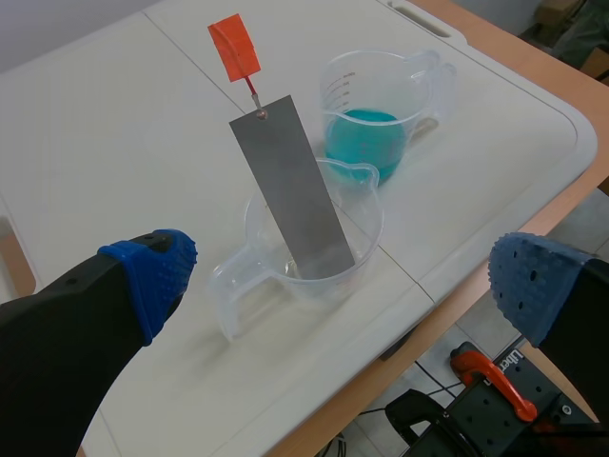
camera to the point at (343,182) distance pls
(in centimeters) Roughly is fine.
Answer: 36 cm
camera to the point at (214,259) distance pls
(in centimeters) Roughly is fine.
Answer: 33 cm
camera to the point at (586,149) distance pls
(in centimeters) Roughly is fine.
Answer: 38 cm
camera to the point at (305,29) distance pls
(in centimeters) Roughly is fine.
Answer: 48 cm
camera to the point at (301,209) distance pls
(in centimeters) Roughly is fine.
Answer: 28 cm
